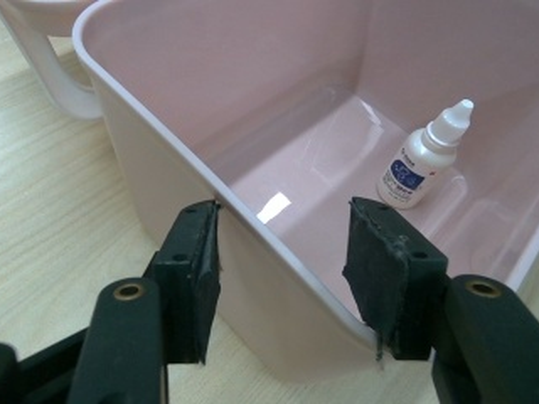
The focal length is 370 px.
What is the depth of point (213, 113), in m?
0.224
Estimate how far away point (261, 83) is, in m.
0.240
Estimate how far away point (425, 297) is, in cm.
7.0
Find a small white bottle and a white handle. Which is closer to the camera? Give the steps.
Small white bottle: at (425, 155), depth ≈ 21.1 cm
White handle: at (36, 19), depth ≈ 14.5 cm
Depths: 14.5 < 21.1
Closer to the camera: white handle
